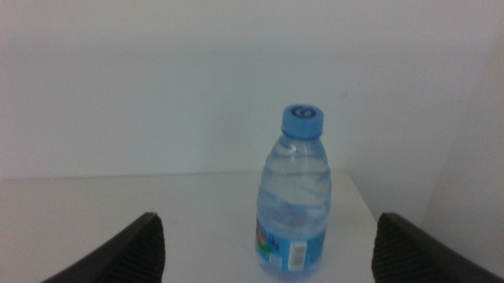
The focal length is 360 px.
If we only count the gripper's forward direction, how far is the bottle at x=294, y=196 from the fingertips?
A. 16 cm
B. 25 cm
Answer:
A
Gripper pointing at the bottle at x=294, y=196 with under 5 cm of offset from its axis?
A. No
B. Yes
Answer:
A
